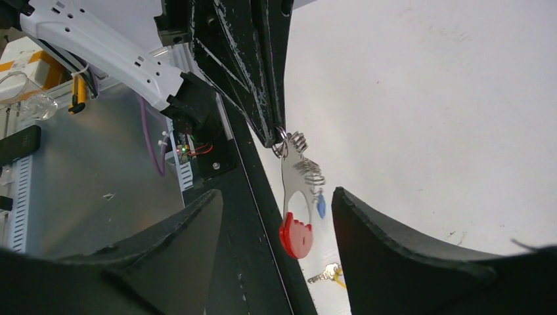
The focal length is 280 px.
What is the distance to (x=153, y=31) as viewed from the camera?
2.272 feet

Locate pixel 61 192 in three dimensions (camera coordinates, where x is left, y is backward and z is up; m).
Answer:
(0.461, -0.594, -0.069)

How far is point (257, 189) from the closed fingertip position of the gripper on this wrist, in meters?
0.368

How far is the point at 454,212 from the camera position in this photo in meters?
0.433

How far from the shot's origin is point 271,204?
49.7 centimetres

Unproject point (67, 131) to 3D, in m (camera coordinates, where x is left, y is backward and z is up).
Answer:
(0.499, -0.661, 0.067)

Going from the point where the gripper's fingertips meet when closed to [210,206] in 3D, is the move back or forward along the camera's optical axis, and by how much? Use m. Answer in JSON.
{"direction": "back", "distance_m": 0.027}

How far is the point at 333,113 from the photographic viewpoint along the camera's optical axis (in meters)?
0.545

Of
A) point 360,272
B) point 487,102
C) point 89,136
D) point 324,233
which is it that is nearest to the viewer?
point 360,272

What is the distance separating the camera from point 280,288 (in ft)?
1.432

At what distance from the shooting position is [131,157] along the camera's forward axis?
595 mm

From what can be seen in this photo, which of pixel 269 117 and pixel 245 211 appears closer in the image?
pixel 269 117

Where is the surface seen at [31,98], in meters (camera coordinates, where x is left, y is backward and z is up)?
(0.614, -0.695, 0.153)

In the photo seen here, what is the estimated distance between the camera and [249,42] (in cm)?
15.1

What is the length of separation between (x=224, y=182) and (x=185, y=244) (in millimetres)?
445

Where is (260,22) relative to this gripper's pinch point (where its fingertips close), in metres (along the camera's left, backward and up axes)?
(0.009, -0.002, 0.091)

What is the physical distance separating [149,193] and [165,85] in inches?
8.64

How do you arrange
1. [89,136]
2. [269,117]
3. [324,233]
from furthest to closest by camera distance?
[89,136]
[324,233]
[269,117]

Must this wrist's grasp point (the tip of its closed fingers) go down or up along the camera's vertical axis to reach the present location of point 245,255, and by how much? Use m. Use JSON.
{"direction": "down", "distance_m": 0.140}

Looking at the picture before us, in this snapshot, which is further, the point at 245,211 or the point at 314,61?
the point at 314,61

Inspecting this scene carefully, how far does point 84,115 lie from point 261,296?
23.28 inches

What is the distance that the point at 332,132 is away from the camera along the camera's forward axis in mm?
529

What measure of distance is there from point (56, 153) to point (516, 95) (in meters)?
0.941

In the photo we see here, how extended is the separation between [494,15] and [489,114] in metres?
0.242

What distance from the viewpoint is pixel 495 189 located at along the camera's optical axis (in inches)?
17.12

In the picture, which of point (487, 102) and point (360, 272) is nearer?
point (360, 272)

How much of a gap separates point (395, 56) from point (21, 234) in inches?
33.17
